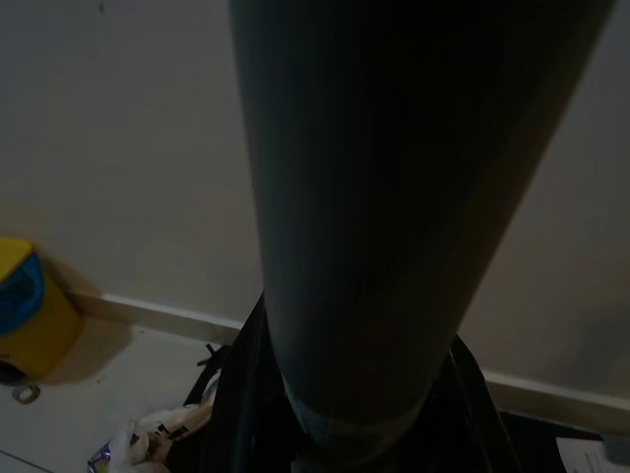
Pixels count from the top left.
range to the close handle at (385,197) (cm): 4
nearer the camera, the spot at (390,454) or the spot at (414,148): spot at (414,148)
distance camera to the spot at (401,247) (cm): 5
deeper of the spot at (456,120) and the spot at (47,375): spot at (47,375)
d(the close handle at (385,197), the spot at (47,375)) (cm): 110
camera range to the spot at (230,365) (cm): 7
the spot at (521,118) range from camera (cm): 4
